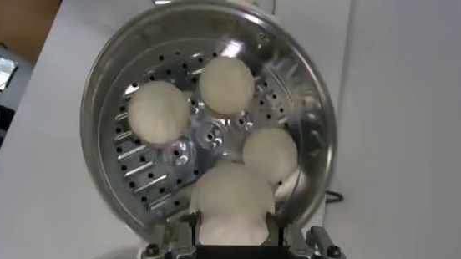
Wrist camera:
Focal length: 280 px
The real width of the pleated cream-white dough bun @ (159,107) is roughly 7.4 cm.
In camera coordinates, the pleated cream-white dough bun @ (159,107) has a depth of 33.6 cm.
